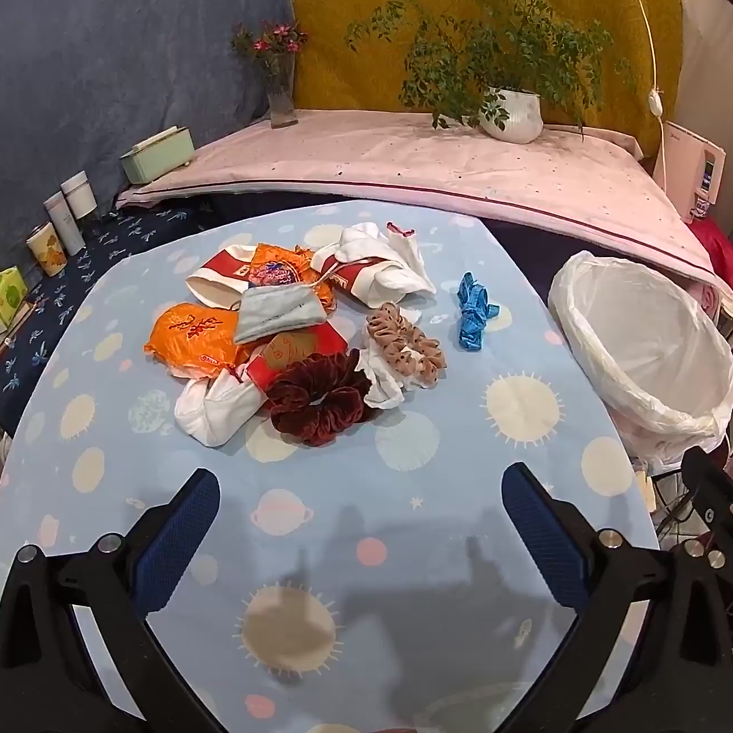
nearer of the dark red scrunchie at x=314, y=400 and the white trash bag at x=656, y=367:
dark red scrunchie
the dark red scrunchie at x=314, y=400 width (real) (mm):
75
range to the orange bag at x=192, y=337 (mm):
295
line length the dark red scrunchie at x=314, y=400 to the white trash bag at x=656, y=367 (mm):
481
